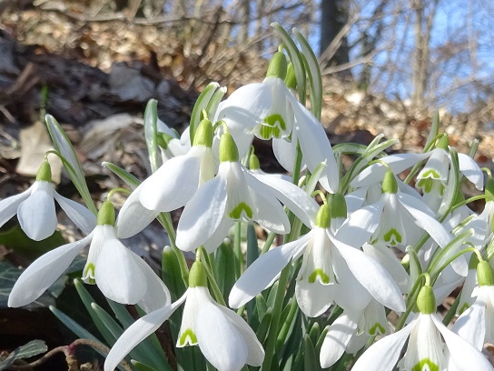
The snowdrop flower at (321, 273) is how far from the camera?
=> 0.216 metres
Find the distance between the clump of snowdrops and the camera.
=> 0.225 metres
Tell me how far into the scene the spot at pixel (423, 341) sits, measured from the camera.
=> 0.215 metres
For this image, determine the depth of the spot at pixel (211, 179).
=> 0.214 metres
